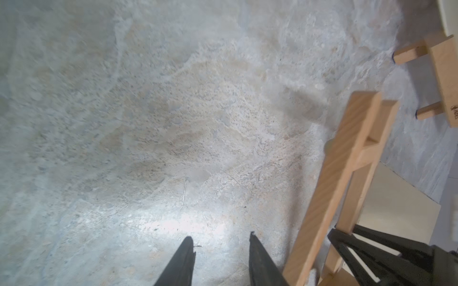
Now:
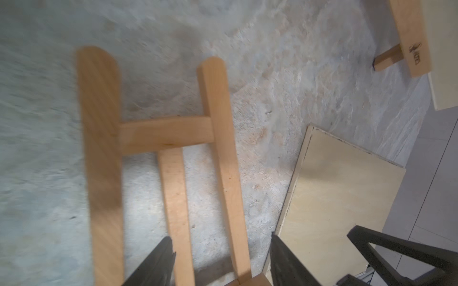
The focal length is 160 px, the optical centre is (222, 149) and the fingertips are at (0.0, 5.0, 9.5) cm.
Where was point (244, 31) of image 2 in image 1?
[344, 92]
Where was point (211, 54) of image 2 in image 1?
[326, 106]
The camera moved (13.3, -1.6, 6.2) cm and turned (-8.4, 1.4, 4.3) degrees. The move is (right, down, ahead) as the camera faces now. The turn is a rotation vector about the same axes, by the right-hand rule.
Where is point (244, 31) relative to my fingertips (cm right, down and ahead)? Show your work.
Match in image 1: (344, 92)
Lens distortion: small
Corrected for the turn = (344, 92) rotated by (8.4, -1.4, -4.3) degrees = (340, 56)
Shift in x = 340 − 244 = 96 px
Pixels from centre = 340 − 222 = 118 px
Depth = (focal length × move right − pixels from centre × move ahead) ÷ shift = (160 × 13.3 − 118 × 6.2) ÷ 96 = (2128 − 731.6) ÷ 96 = 1396.4 ÷ 96 = 14.5 cm
Right of the camera ≈ 2.1 cm
Down from the camera ≈ -10.0 cm
Offset = (right, down, depth) − fingertips = (2.1, -10.0, 14.5) − (0.0, 5.0, 9.5) = (2.1, -15.0, 5.0) cm
Between the fingers? no
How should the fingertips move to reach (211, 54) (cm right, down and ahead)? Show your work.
Match in image 1: (326, 106)
Lens distortion: small
Corrected for the turn = (326, 106) rotated by (8.4, -1.4, -4.3) degrees = (322, 72)
Shift in x = 322 − 211 = 111 px
Pixels from centre = 322 − 222 = 100 px
Depth = (focal length × move right − pixels from centre × move ahead) ÷ shift = (160 × 13.3 − 100 × 6.2) ÷ 111 = (2128 − 620) ÷ 111 = 1508 ÷ 111 = 13.6 cm
Right of the camera ≈ -0.9 cm
Down from the camera ≈ -7.6 cm
Offset = (right, down, depth) − fingertips = (-0.9, -7.6, 13.6) − (0.0, 5.0, 9.5) = (-0.9, -12.6, 4.1) cm
Between the fingers? no
